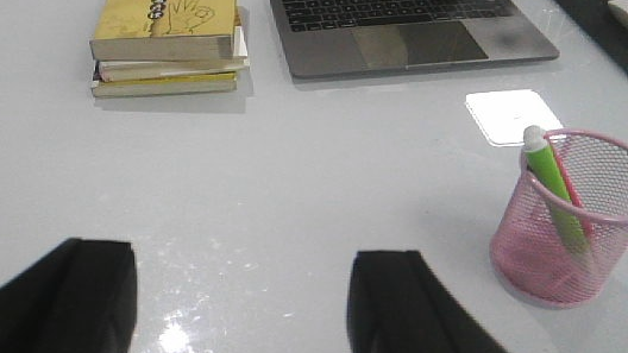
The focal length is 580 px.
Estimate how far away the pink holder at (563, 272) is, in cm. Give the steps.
Physical size ≈ 12.5 cm
Edges: (539, 300), (596, 134)
Size in pixels = sqrt((596 - 539)^2 + (300 - 134)^2) = 176 px
Distance = focal length * physical size / size in pixels = 580 * 12.5 / 176 = 41.2 cm
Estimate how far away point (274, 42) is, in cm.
69.9
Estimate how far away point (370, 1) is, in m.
0.749
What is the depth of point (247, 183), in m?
0.521
